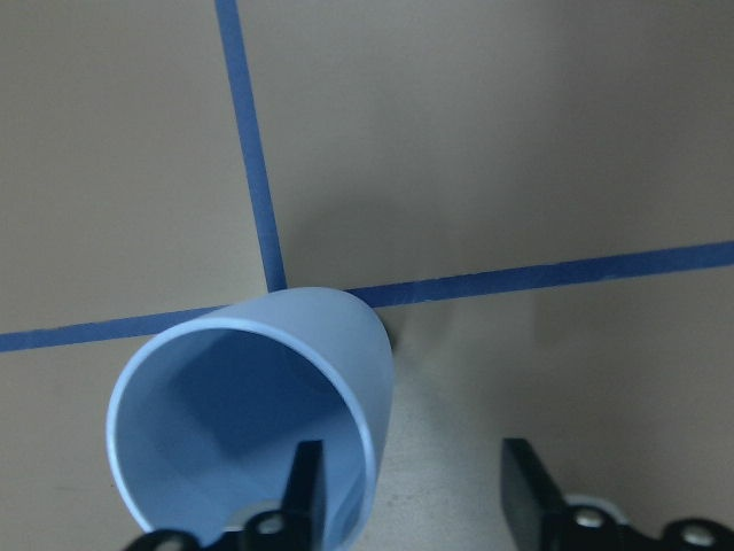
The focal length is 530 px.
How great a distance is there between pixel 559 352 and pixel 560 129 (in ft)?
0.310

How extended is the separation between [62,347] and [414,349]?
178 mm

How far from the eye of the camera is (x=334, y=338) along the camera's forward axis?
168 mm

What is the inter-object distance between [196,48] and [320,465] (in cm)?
19.0

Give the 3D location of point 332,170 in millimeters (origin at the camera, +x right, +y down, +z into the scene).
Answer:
(-17, -48, 237)

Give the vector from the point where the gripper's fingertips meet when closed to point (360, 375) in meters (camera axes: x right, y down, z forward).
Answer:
(-0.015, -0.028, 0.000)

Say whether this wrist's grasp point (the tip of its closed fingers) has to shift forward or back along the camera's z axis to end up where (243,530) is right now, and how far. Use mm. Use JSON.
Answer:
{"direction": "back", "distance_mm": 52}

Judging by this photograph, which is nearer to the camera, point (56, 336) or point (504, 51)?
point (504, 51)

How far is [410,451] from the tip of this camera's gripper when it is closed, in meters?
0.096

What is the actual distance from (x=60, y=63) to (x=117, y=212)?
74 mm

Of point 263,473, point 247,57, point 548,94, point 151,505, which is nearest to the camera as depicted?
point 151,505

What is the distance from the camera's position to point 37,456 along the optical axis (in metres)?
0.284

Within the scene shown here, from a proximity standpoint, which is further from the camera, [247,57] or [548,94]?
[247,57]

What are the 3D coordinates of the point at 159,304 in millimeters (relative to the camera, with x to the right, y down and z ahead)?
(-102, 13, 259)

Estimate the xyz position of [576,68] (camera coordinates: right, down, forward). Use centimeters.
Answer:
(8.2, -8.3, 21.0)

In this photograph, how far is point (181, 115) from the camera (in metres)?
0.244

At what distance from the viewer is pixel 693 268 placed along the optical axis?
0.707ft

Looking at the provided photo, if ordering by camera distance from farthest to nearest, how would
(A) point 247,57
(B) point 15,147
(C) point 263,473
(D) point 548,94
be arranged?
(B) point 15,147 → (A) point 247,57 → (D) point 548,94 → (C) point 263,473

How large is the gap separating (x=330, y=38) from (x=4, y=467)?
28.2 cm

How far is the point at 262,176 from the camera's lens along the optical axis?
0.791 ft

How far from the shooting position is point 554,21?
210 millimetres

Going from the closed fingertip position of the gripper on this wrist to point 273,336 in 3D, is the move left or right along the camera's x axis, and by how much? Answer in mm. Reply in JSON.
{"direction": "left", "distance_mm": 39}

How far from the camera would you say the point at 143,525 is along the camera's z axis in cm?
15.3

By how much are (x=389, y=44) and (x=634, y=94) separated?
0.100 m

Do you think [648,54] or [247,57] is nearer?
[648,54]

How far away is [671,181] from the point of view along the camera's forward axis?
0.211 metres

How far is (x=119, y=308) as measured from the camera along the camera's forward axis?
0.862 feet
